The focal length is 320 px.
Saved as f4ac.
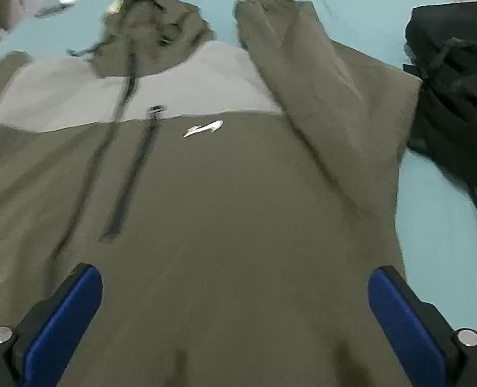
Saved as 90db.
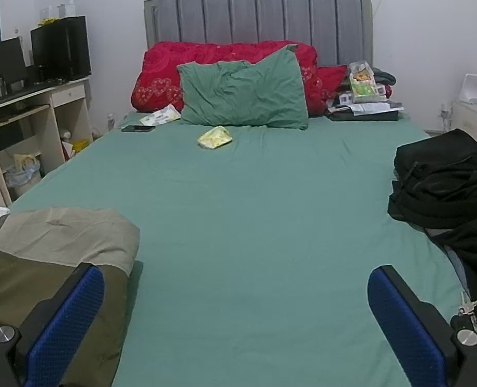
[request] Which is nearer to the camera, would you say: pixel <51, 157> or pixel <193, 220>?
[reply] pixel <193, 220>
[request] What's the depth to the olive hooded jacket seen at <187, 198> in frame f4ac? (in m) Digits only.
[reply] 0.303
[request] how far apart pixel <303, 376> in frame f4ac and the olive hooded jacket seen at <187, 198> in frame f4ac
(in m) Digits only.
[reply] 0.191
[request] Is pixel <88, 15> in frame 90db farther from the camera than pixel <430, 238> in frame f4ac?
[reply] yes
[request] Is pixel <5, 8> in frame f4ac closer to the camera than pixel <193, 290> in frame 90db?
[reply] no
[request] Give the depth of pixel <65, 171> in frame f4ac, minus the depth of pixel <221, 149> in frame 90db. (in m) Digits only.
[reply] -0.738
